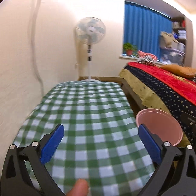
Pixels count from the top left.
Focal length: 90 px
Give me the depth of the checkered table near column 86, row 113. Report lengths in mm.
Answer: 392
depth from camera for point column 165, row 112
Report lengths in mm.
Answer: 402
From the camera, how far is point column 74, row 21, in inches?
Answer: 37.4
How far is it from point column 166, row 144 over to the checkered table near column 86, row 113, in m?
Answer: 0.353
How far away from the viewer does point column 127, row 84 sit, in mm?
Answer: 1106
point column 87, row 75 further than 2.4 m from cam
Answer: No.
